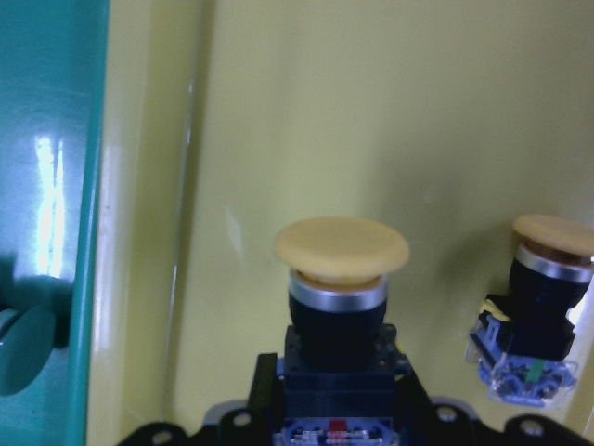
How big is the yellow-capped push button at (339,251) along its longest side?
approximately 4 centimetres

